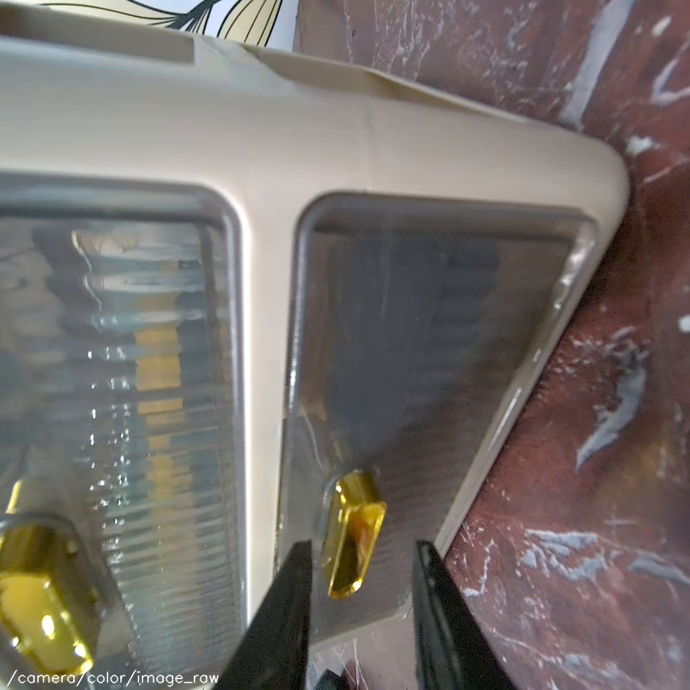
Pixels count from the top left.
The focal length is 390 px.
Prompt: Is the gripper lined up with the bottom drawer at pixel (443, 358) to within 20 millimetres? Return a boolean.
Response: false

